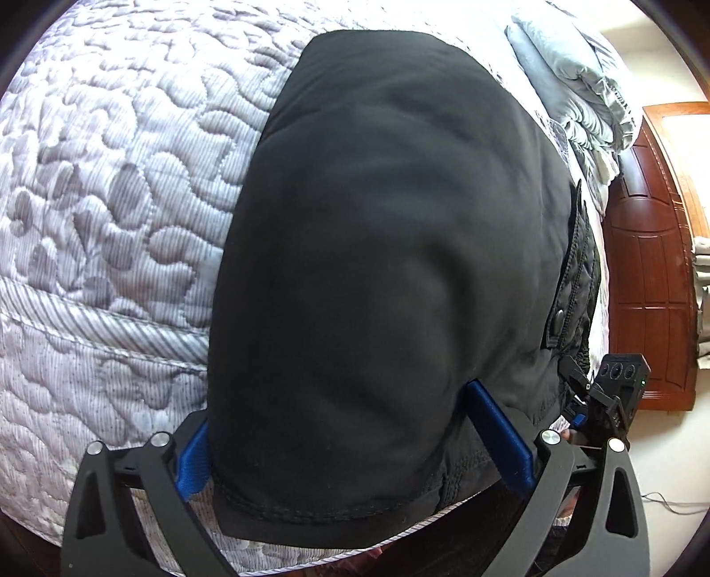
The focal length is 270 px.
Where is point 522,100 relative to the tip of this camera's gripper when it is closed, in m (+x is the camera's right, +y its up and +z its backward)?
(0.419, 0.538, -0.310)

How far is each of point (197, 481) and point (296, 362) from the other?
0.187ft

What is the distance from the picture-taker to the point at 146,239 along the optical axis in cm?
8.7

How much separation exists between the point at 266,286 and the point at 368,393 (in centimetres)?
4.1

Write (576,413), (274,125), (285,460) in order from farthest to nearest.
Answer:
(576,413), (274,125), (285,460)

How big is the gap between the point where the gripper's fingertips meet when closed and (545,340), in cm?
12.6

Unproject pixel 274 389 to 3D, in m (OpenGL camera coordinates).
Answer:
(-0.022, -0.023, -0.068)

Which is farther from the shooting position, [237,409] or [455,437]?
[455,437]

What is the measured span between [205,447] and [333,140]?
0.111 metres

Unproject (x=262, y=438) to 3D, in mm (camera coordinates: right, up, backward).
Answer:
(-26, -38, -67)

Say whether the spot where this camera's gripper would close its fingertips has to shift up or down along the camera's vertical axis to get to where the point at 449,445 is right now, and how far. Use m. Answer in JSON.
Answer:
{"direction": "down", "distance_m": 0.027}

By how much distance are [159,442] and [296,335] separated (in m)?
0.062

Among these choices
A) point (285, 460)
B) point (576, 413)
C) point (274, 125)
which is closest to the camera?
point (285, 460)

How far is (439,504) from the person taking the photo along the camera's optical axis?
97 millimetres

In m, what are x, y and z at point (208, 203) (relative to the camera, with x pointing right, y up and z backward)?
(-0.064, 0.043, -0.101)

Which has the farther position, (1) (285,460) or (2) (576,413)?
(2) (576,413)

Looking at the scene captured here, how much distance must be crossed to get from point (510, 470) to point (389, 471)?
42mm

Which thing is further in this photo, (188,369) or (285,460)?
(188,369)

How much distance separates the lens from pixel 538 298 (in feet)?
0.395

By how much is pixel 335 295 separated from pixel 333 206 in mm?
25

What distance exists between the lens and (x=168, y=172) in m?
0.090

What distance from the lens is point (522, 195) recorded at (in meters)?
0.092

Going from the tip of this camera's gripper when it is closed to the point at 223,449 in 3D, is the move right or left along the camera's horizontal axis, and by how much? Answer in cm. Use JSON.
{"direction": "left", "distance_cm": 4.1}

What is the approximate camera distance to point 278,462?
6.6cm

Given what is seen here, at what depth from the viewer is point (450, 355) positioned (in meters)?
0.083

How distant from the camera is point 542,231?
10.8 cm

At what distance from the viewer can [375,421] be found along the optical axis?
72 millimetres
